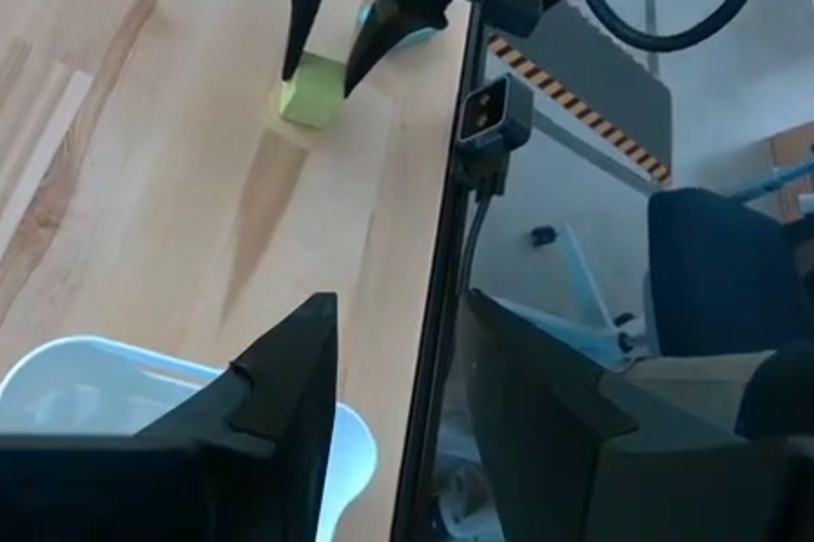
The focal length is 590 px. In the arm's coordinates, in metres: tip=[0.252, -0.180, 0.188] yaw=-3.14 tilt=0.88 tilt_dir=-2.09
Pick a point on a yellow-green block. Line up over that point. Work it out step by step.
Yellow-green block: at (307, 107)
Going straight down, the gripper lands at: (151, 402)
Offset right in the image ≈ 0.067 m
Offset up in the image ≈ 0.172 m
Image right, in the arm's axes = (cos(yaw), sin(yaw)) = (cos(-3.14), sin(-3.14)) = (-1.000, -0.002)
Image up, in the arm's axes = (-sin(yaw), cos(yaw)) = (0.002, -1.000)
Move = offset right × image right + offset up × image up = 0.067 × (-1.000, -0.002) + 0.172 × (0.002, -1.000) = (-0.067, -0.172) m
New position = tip + move = (0.252, -0.180) + (-0.067, -0.172) = (0.185, -0.352) m
Length of the move = √((-0.067)² + (-0.172)²) = 0.185 m
Lined up to begin with (within 0.02 m)? 0.185 ≥ 0.02, so no
